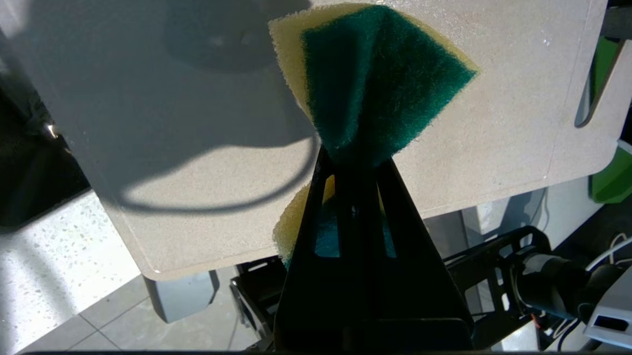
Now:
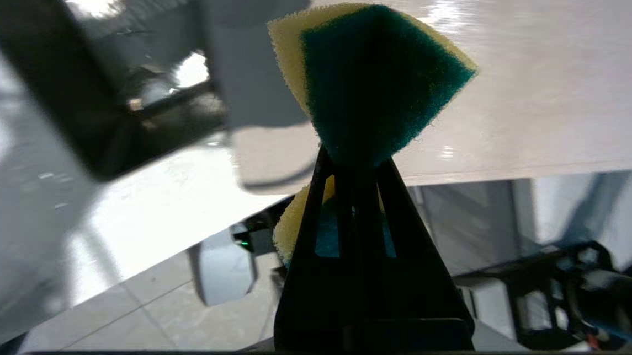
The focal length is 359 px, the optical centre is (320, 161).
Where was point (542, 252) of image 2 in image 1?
[485, 241]
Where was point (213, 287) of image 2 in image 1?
[173, 302]
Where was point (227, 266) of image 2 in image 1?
[185, 280]
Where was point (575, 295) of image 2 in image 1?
[516, 280]
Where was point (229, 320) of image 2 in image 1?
[194, 331]
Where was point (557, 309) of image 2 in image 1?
[503, 294]
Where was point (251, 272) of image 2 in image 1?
[211, 283]
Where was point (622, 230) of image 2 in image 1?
[554, 211]
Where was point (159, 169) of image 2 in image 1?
[75, 209]
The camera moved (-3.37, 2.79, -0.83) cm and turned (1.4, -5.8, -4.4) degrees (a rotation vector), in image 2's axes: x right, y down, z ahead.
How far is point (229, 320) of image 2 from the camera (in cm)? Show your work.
Same point in image 1: (194, 331)
Lens distortion: small
Without the rotation = (194, 331) rotated by (-1.4, 5.8, 4.4) degrees = (220, 328)
Disparity in x = 220 − 229 = -9 px, too small to triangulate
Estimated depth ≈ 134.2 cm
